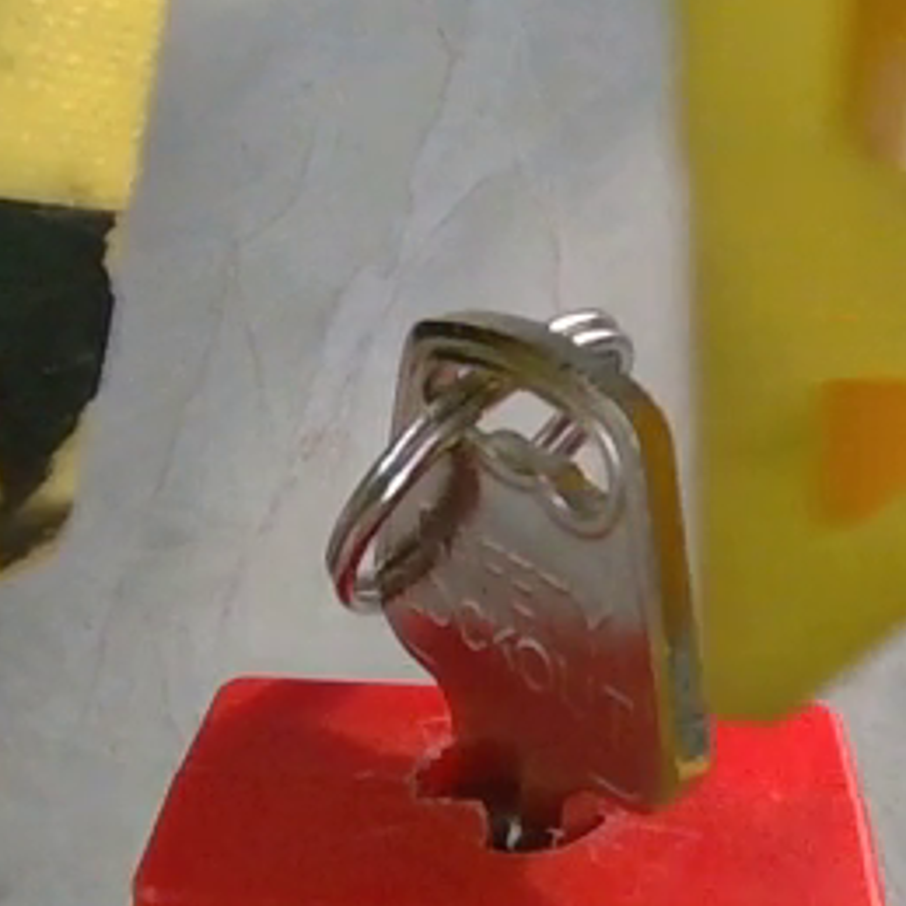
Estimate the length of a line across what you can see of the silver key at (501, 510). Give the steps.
Real span ≈ 2.7 cm
Edge pixels: (479, 316), (540, 841)
Span in the image = √((540 - 479)² + (841 - 316)²) = 529 px
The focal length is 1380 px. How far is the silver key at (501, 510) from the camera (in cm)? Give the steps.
Distance from the camera = focal length · real span / span in the image = 1380 · 2.7 / 529 = 7.0 cm
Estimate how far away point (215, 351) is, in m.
0.289
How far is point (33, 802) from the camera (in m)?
0.271
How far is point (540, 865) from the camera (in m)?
0.069
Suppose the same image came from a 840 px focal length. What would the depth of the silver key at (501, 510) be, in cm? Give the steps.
Distance from the camera = focal length · real span / span in the image = 840 · 2.7 / 529 = 4.3 cm
